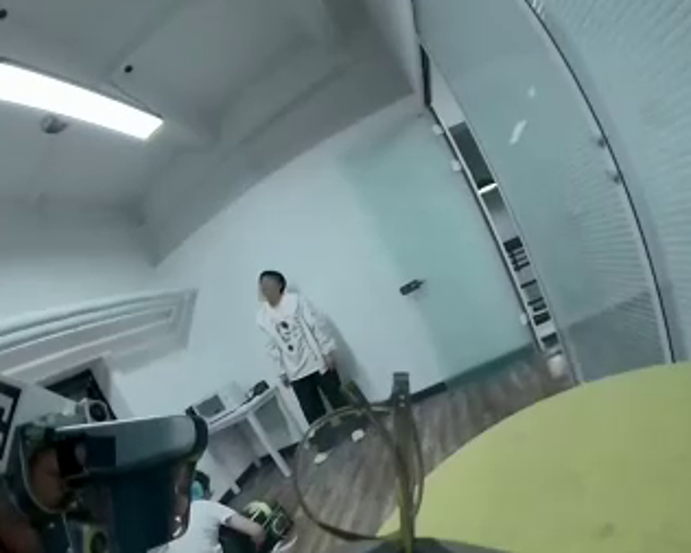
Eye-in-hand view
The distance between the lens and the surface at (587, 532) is 8.8in.
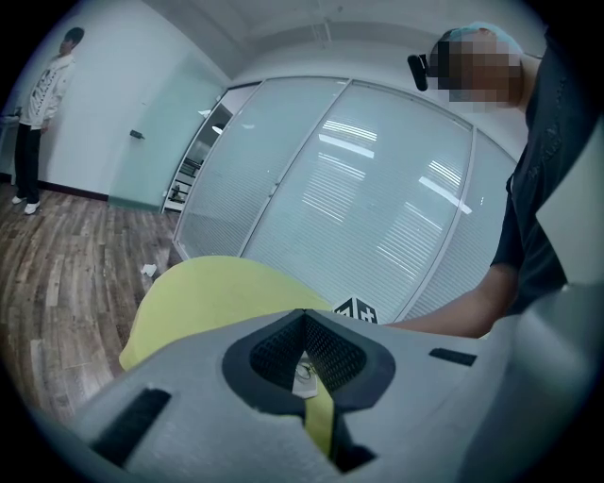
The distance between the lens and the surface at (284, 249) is 35.8in.
